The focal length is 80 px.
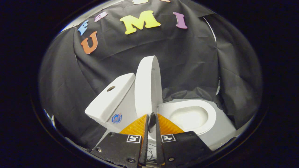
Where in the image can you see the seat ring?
(211, 116)

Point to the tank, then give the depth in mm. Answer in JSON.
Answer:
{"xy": [109, 100], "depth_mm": 233}

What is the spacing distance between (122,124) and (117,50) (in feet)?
2.794

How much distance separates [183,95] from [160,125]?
1214 mm

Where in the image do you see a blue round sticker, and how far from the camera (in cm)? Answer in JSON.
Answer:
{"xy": [117, 118], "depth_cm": 23.0}

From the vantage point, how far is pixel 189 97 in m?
1.150

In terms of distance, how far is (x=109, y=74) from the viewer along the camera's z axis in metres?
0.902

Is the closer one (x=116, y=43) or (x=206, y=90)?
(x=116, y=43)

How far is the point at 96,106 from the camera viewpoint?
20.9cm

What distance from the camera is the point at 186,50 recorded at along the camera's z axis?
2.502ft

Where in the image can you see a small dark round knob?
(152, 121)

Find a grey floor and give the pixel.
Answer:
[221,133]

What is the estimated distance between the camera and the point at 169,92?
3.912 ft

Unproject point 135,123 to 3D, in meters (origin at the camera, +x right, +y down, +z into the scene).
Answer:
(-0.026, 0.072, 0.106)

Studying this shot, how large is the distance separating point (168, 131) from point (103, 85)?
1.176 metres

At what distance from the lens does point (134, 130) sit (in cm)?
8.5

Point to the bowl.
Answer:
(189,116)

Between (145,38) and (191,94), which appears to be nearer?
(145,38)

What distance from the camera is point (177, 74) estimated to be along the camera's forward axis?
995 millimetres

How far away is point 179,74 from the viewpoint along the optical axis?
0.987m

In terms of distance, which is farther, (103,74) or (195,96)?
(195,96)

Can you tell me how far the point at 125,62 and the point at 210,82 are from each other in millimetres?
1217

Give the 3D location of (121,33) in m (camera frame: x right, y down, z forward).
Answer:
(-0.340, -0.666, 0.588)
